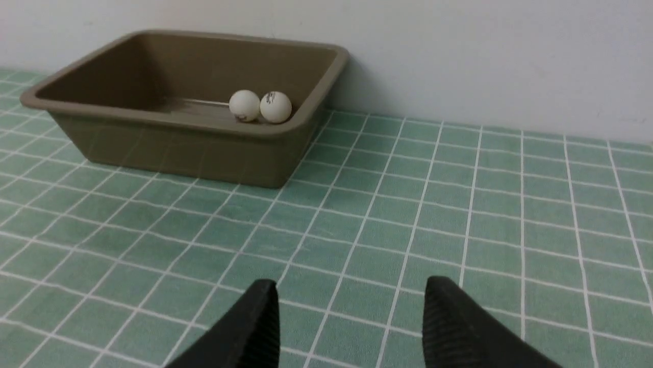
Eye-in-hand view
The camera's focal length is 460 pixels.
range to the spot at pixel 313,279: 348 millimetres.
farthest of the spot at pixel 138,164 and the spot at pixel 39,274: The spot at pixel 138,164.
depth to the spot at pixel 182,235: 382 millimetres.
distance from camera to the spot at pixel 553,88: 496 millimetres.
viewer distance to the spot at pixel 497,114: 529 millimetres.
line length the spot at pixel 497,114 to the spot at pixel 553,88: 62 millimetres.
